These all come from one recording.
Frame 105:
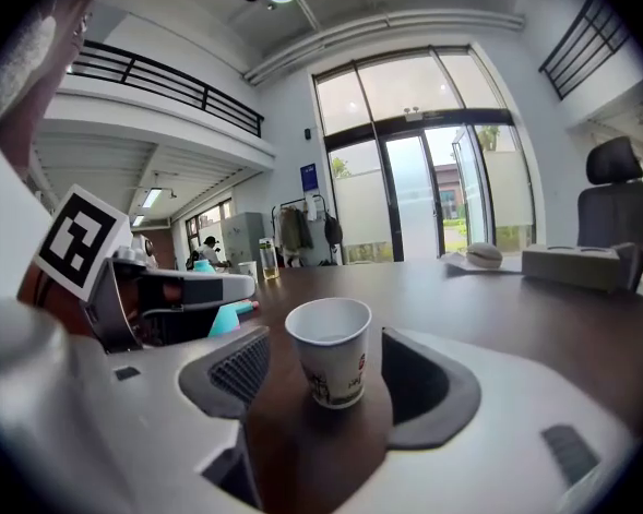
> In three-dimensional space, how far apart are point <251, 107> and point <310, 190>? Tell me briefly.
Somewhere around 246 centimetres.
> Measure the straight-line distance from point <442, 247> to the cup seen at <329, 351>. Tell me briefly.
It comes to 287 centimetres.
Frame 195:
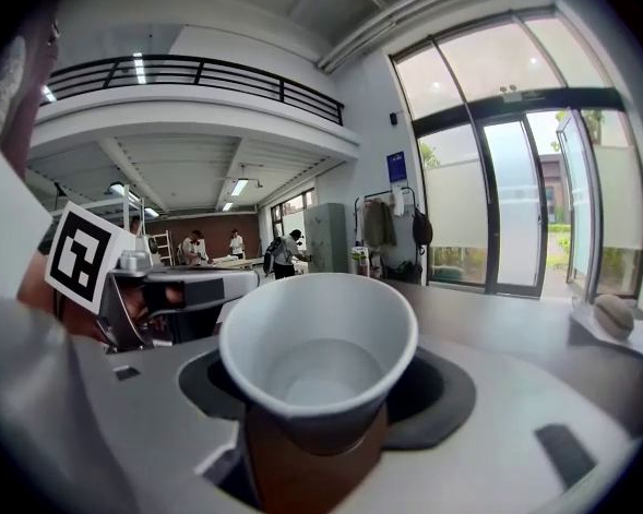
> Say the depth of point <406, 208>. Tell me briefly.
Depth: 225 centimetres.
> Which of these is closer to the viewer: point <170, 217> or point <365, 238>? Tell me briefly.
Point <365, 238> sits closer.
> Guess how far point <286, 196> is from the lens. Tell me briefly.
Approximately 530 centimetres.
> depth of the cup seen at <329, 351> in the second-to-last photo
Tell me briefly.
Close to 10 centimetres.
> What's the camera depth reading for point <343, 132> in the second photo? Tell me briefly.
It's 238 centimetres away.
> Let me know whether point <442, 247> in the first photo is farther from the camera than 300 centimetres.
no
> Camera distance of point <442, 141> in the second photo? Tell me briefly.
Maybe 181 centimetres.
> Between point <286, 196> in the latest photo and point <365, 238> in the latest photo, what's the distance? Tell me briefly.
The distance is about 383 centimetres.
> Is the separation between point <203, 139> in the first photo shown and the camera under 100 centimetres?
no
